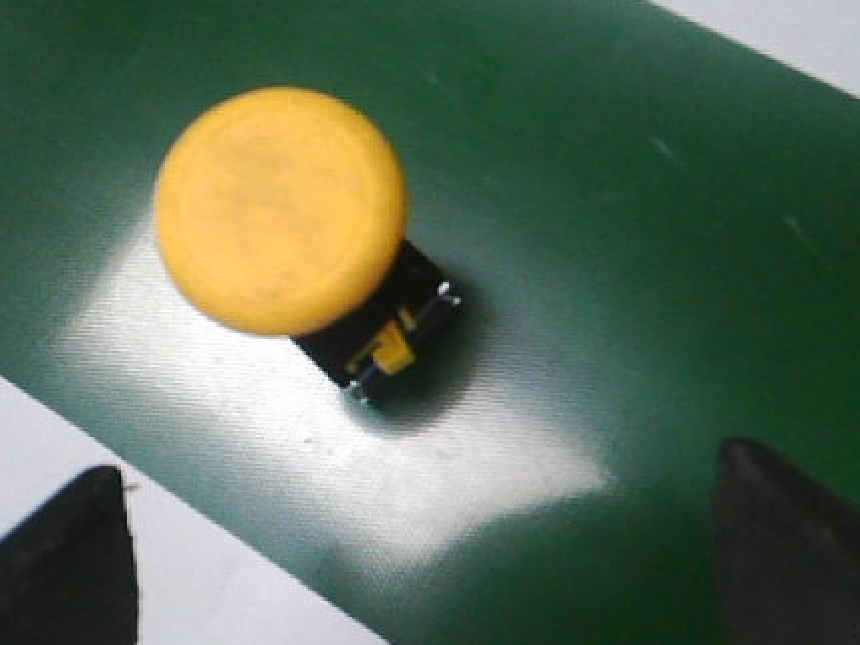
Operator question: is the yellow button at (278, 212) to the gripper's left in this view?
Yes
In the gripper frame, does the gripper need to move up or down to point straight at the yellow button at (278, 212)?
Up
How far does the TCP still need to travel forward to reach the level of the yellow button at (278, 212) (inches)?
1.4 inches
